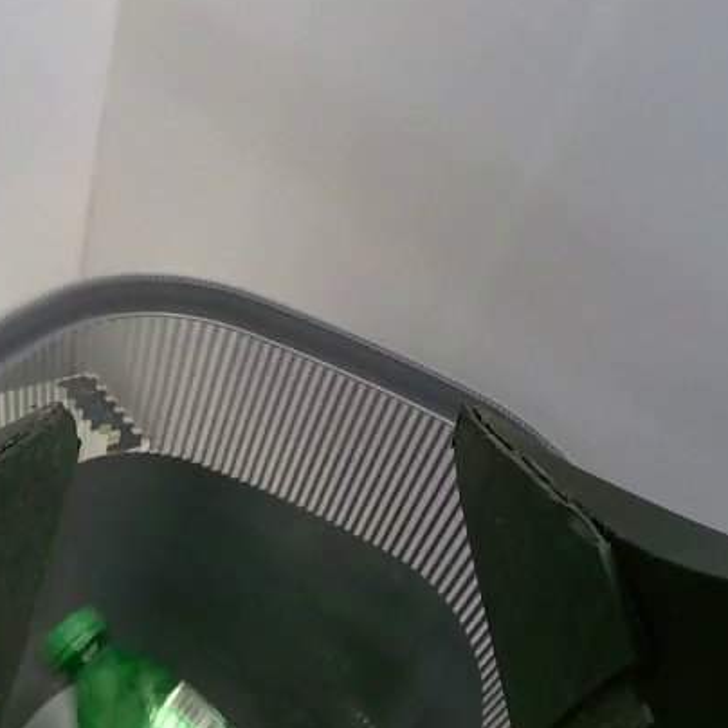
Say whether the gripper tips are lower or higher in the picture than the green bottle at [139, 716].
higher
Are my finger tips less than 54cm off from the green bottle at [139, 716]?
yep
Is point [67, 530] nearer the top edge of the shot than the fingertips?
nope
